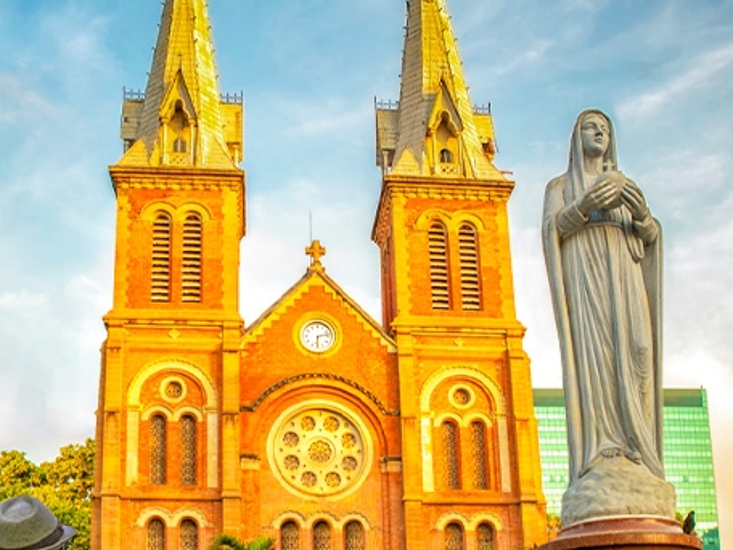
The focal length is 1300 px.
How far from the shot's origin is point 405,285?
1604 inches

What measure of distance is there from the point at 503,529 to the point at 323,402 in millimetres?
6502

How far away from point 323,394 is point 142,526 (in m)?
6.65

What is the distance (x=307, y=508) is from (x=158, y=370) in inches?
236

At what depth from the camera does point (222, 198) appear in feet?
135

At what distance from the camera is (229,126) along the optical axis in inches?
1811

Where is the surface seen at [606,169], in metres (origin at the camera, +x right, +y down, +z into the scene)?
(1.60, -0.70, 8.69)

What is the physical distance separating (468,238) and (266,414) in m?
8.73

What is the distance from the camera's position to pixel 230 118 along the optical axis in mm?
46290

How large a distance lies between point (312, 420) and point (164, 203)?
8.28 meters

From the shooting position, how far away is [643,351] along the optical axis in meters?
8.19

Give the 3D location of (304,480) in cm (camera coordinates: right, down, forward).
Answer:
(-182, 601, 3815)

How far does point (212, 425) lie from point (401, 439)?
219 inches

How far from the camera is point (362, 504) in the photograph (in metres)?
38.0

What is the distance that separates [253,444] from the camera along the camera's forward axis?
38.1 m

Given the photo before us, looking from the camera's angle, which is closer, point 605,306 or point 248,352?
point 605,306

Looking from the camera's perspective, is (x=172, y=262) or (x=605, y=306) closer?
(x=605, y=306)

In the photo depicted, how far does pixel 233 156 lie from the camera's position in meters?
45.2

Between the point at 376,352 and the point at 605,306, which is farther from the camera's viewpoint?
the point at 376,352

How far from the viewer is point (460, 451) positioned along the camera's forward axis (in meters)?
39.0

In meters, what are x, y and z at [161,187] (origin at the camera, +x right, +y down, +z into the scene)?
(-6.43, -2.75, 40.96)
